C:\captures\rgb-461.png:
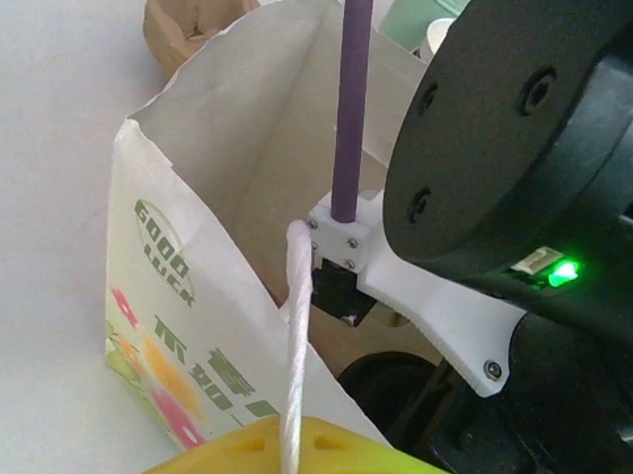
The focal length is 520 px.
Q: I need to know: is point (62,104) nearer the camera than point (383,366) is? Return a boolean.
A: false
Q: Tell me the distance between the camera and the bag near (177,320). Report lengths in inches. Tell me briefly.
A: Maybe 7.0 inches.
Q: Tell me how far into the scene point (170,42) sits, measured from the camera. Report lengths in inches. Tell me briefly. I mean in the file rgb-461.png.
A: Depth: 16.4 inches.
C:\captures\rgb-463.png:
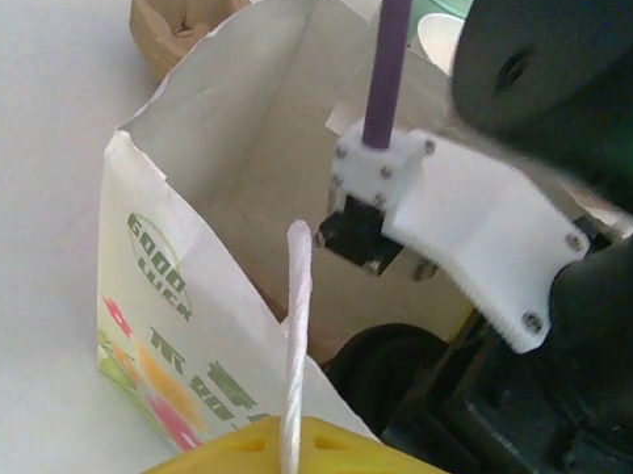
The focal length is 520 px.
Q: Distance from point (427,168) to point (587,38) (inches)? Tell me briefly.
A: Close to 3.8 inches.
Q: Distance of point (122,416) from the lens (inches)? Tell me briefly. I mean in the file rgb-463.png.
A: Roughly 13.4 inches.
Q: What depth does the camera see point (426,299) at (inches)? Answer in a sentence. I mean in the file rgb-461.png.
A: That's 6.4 inches.
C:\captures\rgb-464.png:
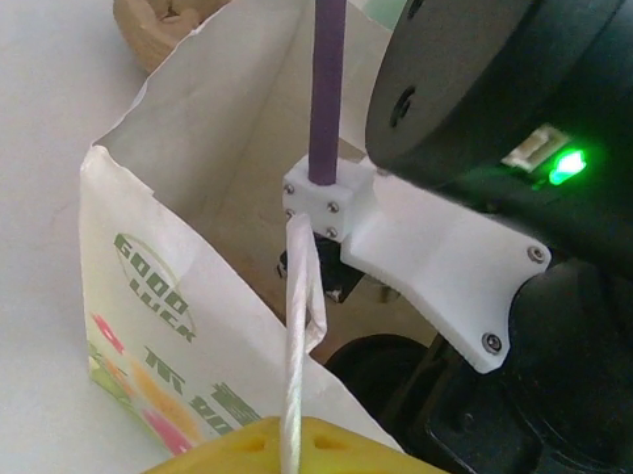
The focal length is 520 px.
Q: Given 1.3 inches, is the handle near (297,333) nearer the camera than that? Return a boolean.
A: false
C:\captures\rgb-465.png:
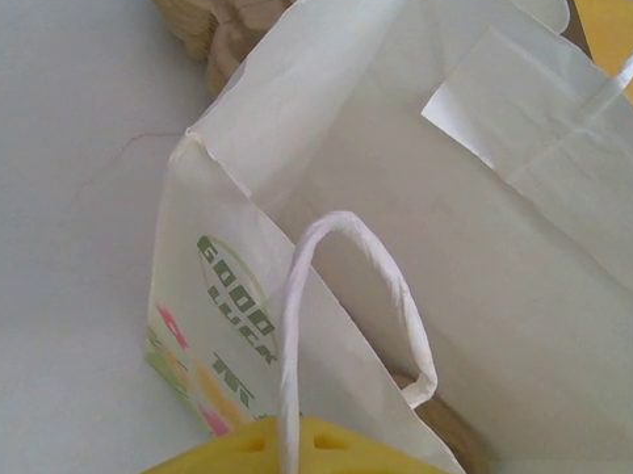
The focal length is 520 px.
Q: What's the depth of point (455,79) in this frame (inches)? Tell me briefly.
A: Depth: 7.2 inches.
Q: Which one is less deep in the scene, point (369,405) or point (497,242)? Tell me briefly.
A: Going with point (369,405).
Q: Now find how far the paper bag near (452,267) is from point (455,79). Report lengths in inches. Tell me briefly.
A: Roughly 3.9 inches in a straight line.
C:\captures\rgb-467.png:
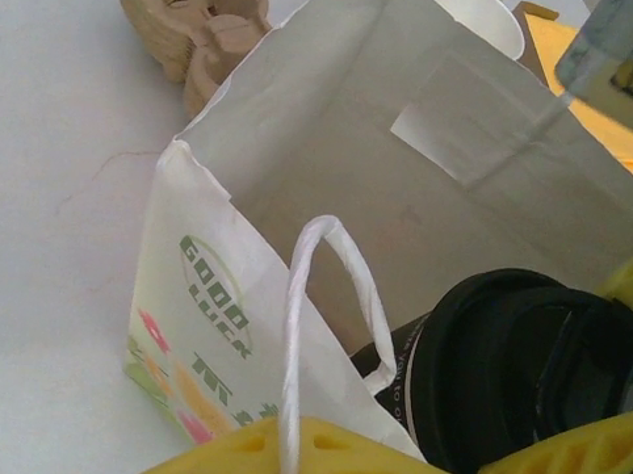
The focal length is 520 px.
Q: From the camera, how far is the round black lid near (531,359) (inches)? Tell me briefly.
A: 5.9 inches or so.
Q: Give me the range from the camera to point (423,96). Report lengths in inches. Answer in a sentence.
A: The camera is 7.7 inches from point (423,96).
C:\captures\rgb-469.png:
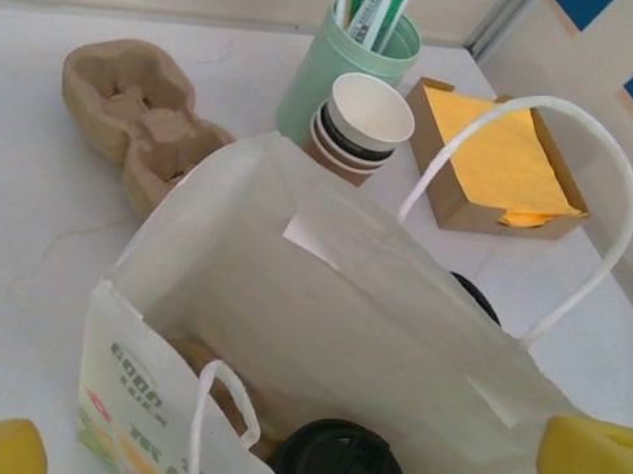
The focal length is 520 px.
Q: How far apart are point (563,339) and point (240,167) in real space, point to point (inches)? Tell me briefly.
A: ~21.4 inches
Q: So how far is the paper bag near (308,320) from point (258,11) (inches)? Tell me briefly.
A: roughly 22.4 inches
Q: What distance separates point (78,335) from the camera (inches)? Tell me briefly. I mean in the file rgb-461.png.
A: Close to 14.0 inches.
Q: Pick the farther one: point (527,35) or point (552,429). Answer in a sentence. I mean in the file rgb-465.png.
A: Point (552,429) is the more distant one.
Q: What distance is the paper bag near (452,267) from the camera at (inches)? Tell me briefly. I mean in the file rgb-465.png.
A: 9.9 inches.
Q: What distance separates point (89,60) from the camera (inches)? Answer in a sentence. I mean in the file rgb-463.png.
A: It's 18.5 inches away.
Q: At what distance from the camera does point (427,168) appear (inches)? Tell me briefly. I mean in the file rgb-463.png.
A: About 6.4 inches.
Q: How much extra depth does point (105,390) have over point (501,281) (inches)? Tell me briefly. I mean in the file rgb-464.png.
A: Close to 7.0 inches.
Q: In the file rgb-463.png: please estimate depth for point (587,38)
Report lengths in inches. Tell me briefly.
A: About 2.6 inches.
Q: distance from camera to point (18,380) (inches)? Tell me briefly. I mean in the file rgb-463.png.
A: Around 12.8 inches.
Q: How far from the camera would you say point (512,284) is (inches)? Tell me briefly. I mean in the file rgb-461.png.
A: Maybe 3.3 inches.
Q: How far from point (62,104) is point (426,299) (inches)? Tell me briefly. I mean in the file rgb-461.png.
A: Somewhere around 15.8 inches.
